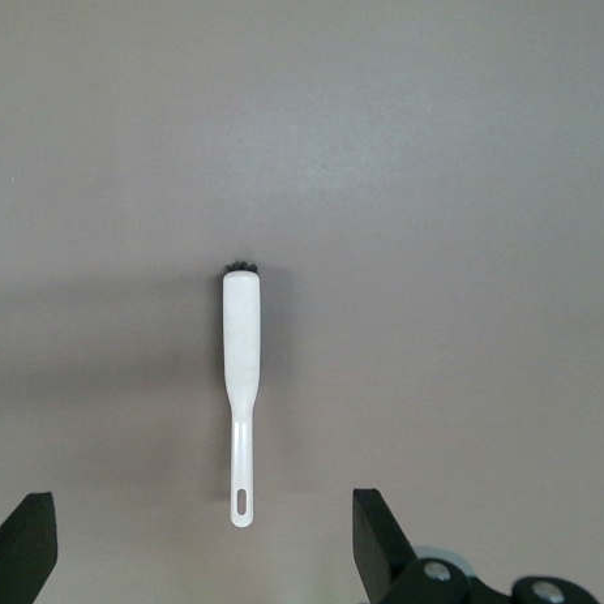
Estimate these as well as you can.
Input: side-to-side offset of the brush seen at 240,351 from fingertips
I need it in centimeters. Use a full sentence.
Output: Seen from the wrist camera, the brush seen at 240,351 is offset from the fingertips by 1.7 centimeters to the right.
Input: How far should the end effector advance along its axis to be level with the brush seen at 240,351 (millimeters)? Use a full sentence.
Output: Measured along the approach axis, the fingertips are short of the brush seen at 240,351 by 376 millimeters.
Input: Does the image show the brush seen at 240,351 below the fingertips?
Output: No.
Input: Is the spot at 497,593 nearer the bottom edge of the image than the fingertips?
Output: Yes.
